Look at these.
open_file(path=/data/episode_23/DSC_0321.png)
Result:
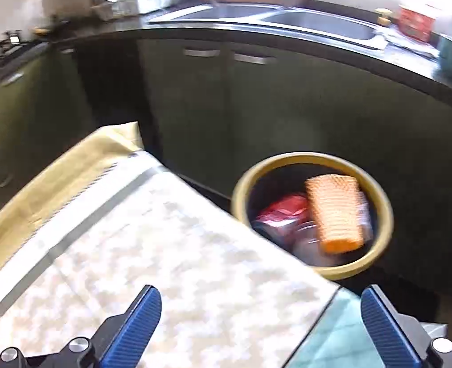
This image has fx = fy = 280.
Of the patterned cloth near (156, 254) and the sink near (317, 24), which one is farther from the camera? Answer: The sink.
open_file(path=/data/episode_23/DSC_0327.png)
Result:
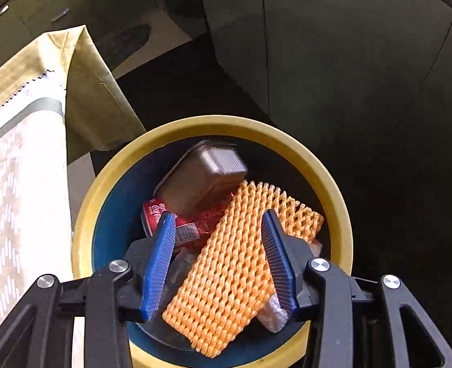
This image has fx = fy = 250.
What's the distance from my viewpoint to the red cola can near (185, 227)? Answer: 238 mm.
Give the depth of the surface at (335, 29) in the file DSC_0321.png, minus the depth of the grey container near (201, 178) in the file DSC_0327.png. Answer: 624 mm.
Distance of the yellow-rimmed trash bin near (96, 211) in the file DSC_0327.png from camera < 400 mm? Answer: Yes.
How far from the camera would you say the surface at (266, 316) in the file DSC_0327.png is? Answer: 182 mm.
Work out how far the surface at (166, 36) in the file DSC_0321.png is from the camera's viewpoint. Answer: 792 mm.
